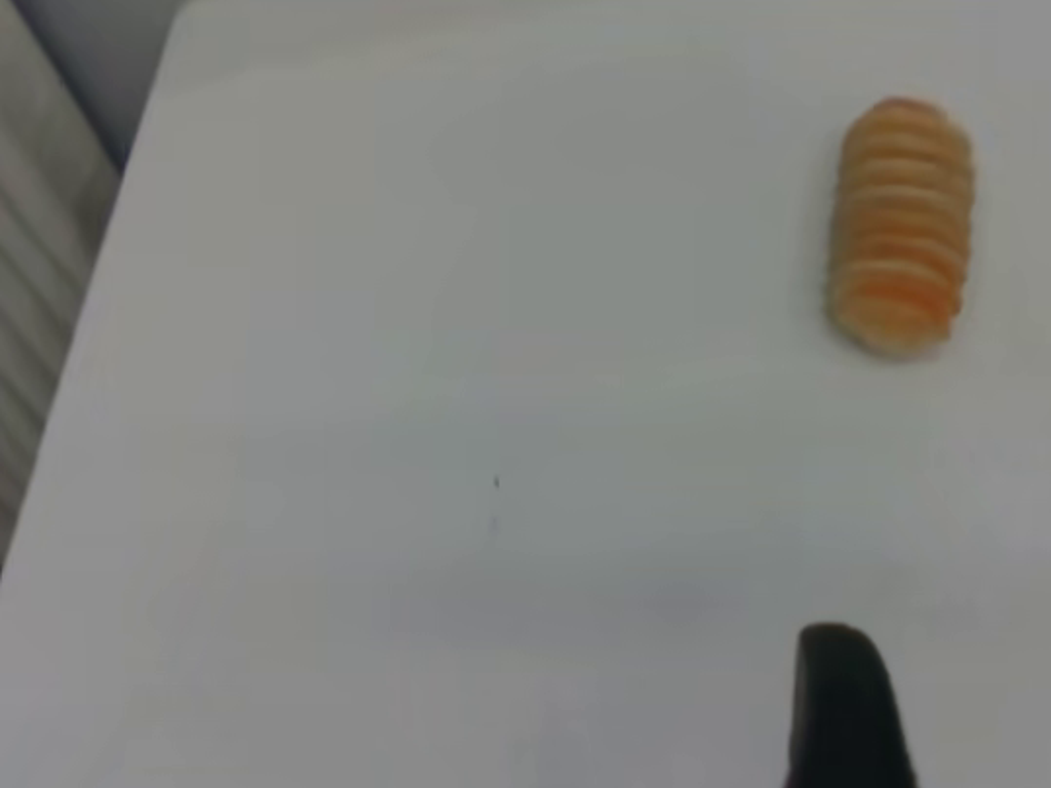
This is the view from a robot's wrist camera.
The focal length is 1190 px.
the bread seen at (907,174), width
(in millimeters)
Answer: 63 mm.
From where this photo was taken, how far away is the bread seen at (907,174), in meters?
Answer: 0.565 m.
